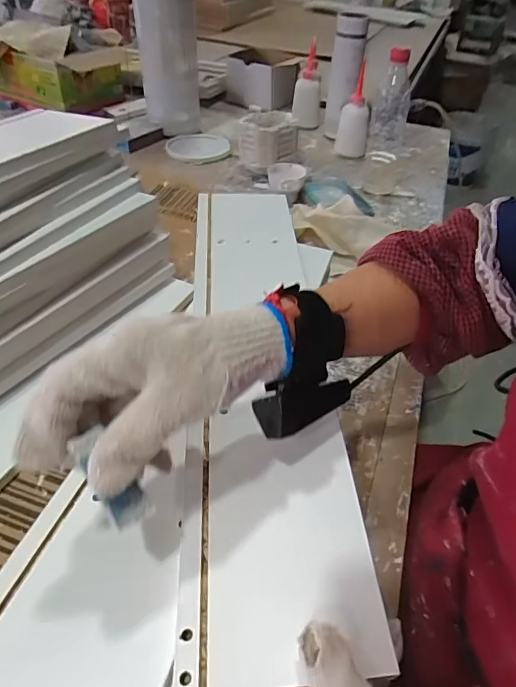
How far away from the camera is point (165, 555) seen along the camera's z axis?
29.5cm

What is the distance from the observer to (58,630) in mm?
266

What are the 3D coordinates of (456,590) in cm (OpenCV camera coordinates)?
(12.9, 16.0, 28.7)

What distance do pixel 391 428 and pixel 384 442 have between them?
0.061ft

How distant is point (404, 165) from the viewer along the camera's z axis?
889mm

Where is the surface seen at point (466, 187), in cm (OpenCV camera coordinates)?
(119.8, -89.3, 257.2)

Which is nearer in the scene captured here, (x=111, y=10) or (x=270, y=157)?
(x=270, y=157)

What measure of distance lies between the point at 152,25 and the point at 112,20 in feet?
2.71

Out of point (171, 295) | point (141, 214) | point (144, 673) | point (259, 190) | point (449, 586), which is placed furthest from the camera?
point (259, 190)

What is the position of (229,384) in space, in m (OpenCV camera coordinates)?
(-0.015, 0.023, 0.251)

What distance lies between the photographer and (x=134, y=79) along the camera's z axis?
113.3cm

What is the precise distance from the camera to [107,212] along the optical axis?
494mm

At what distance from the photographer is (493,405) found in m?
0.52

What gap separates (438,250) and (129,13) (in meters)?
1.59

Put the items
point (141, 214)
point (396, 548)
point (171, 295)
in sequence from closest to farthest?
point (396, 548)
point (141, 214)
point (171, 295)

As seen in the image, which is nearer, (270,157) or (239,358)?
(239,358)

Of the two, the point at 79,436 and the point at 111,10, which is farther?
the point at 111,10

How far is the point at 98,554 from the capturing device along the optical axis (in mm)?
293

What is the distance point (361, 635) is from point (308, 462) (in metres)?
0.11

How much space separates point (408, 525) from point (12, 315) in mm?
395

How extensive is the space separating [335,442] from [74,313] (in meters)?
0.30

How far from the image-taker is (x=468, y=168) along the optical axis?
8.130 ft

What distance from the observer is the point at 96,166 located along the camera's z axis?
1.616ft
